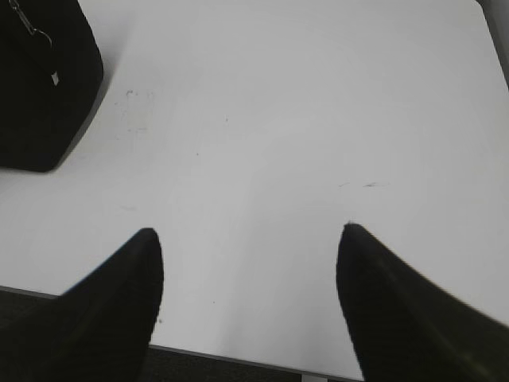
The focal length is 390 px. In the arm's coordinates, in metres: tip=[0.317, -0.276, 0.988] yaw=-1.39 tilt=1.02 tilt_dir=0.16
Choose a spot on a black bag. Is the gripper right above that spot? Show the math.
Black bag: at (40, 104)
Spot straight below the gripper: (240, 368)
Gap right in the image ≈ -0.178 m
Gap up in the image ≈ 0.204 m
Image right, in the arm's axes = (cos(yaw), sin(yaw)) = (cos(-1.39), sin(-1.39)) = (0.180, -0.984)
Image up, in the arm's axes = (-sin(yaw), cos(yaw)) = (0.984, 0.180)
Move = gap right × image right + gap up × image up = -0.178 × (0.180, -0.984) + 0.204 × (0.984, 0.180) = (0.169, 0.212) m
Goal = tip + move = (0.317, -0.276) + (0.169, 0.212) = (0.486, -0.064) m
Length of the move = √(0.169² + 0.212²) = 0.271 m
Lined up (within 0.02 m)? 0.271 ≥ 0.02, so no
